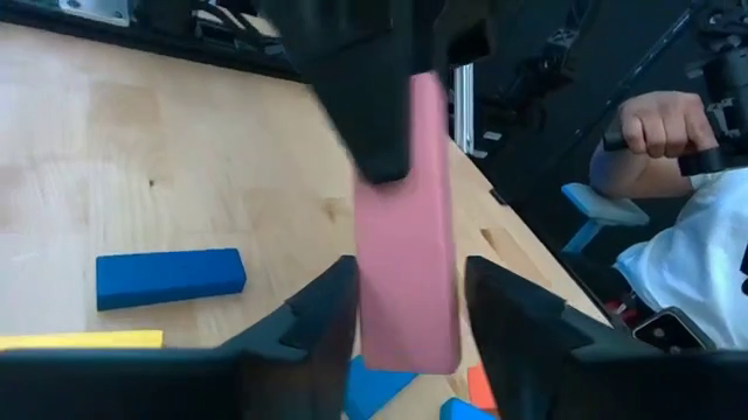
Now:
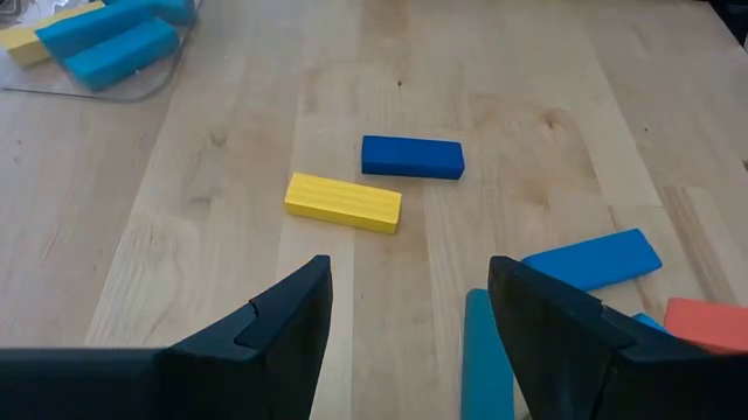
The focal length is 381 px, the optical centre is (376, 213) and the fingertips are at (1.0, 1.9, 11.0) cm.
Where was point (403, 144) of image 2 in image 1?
[160, 260]
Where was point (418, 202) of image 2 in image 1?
[192, 334]
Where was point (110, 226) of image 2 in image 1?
out of view
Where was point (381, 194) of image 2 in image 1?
[132, 337]
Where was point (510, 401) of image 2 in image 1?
out of view
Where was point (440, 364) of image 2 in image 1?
out of view
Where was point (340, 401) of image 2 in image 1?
out of view
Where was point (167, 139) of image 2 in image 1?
out of view
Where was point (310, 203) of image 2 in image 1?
out of view
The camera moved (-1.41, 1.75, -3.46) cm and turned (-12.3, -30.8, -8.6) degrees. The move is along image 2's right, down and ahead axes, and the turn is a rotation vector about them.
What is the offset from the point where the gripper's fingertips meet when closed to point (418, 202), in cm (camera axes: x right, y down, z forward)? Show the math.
In image 1: (192, 334)
Lens distortion: small
Corrected for the turn = (192, 334) rotated by (12.3, 30.8, 8.6) degrees = (404, 229)
Disparity in y = 229 - 202 = 27 px
Pixels from centre = 229 - 213 = 16 px
Depth = (focal length * move down - pixels from centre * move ahead) / disparity = (381 * 1.75 - 16 * (-3.46)) / 27 = (666.75 - (-55.36)) / 27 = 722.11 / 27 = 26.7 cm
Right of the camera = (x - centre x) * depth / focal length = (418 - 376) * 26.7 / 381 = 2.9 cm
Down from the camera = (y - centre y) * depth / focal length = (202 - 213) * 26.7 / 381 = -0.8 cm
Offset = (right, down, depth) - fingertips = (2.9, -0.8, 26.7) - (1.0, 1.9, 11.0) = (1.9, -2.7, 15.7) cm
If I closed now, would that point be between the fingertips? no
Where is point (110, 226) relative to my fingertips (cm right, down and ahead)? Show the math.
In image 1: out of view, so can't triangulate
Depth ≈ 22.8 cm
Right of the camera ≈ -16.2 cm
Down from the camera ≈ 0.8 cm
Offset = (right, down, depth) - fingertips = (-16.2, 0.8, 22.8) - (1.0, 1.9, 11.0) = (-17.2, -1.1, 11.8) cm
If I closed now, would that point be between the fingertips? no
